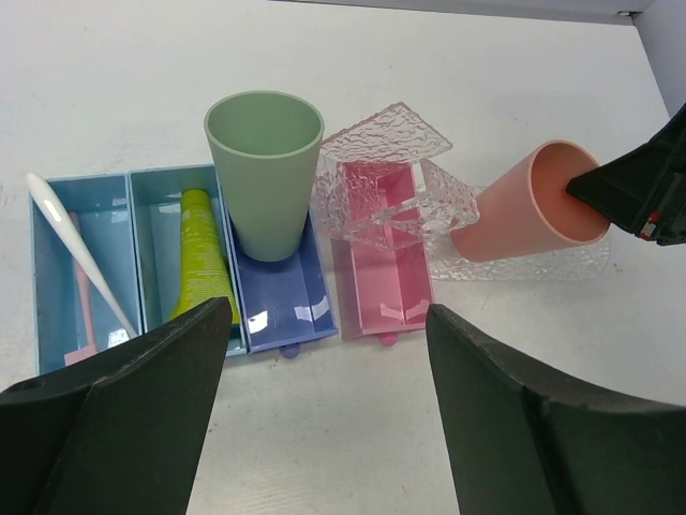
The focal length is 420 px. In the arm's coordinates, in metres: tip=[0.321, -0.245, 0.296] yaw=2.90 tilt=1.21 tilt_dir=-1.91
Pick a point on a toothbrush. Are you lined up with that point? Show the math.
Toothbrush: at (41, 192)
Where the gripper would land, going straight down: (264, 363)
Error right in the picture ≈ -0.188 m
Error up in the picture ≈ 0.119 m
Picture right, in the arm's axes = (cos(yaw), sin(yaw)) = (cos(2.90), sin(2.90)) = (-0.971, 0.239)
Picture up, in the arm's axes = (-sin(yaw), cos(yaw)) = (-0.239, -0.971)
Move = error right × picture right + error up × picture up = -0.188 × (-0.971, 0.239) + 0.119 × (-0.239, -0.971) = (0.154, -0.160) m
Target = tip + move = (0.321, -0.245) + (0.154, -0.160) = (0.475, -0.405) m
Length of the move = √(0.154² + (-0.160)²) = 0.222 m
Lined up (within 0.02 m)? 0.222 ≥ 0.02, so no
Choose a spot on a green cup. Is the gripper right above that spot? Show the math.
Green cup: at (263, 133)
Where the gripper would land, going straight down: (264, 363)
Error right in the picture ≈ -0.022 m
Error up in the picture ≈ 0.183 m
Picture right, in the arm's axes = (cos(yaw), sin(yaw)) = (cos(2.90), sin(2.90)) = (-0.971, 0.239)
Picture up, in the arm's axes = (-sin(yaw), cos(yaw)) = (-0.239, -0.971)
Move = error right × picture right + error up × picture up = -0.022 × (-0.971, 0.239) + 0.183 × (-0.239, -0.971) = (-0.022, -0.183) m
Target = tip + move = (0.321, -0.245) + (-0.022, -0.183) = (0.299, -0.428) m
Length of the move = √((-0.022)² + (-0.183)²) = 0.184 m
Lined up (within 0.02 m)? 0.184 ≥ 0.02, so no
